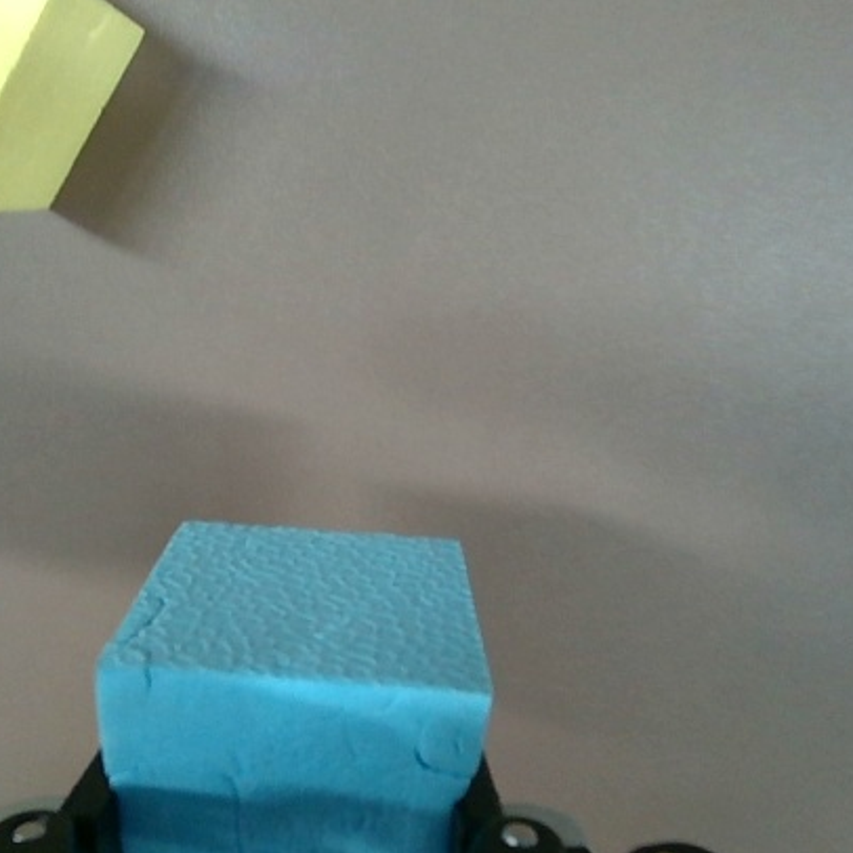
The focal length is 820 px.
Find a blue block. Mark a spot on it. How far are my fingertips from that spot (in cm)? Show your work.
Where the fingertips would meet: pixel (295, 785), depth ≈ 16.4 cm
Blue block: pixel (295, 677), depth ≈ 12.0 cm
Ahead = object depth − fingertip depth = 12.0 − 16.4 = -4.4 cm
Right of the fingertips ≈ 0.3 cm
Down from the fingertips ≈ -3.3 cm
Total distance = √(ahead² + right² + down²) = √((-4.4)² + 0.3² + (-3.3)²) = 5.5 cm
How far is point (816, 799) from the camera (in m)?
0.295
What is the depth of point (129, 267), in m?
0.252
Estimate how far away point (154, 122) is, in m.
0.239
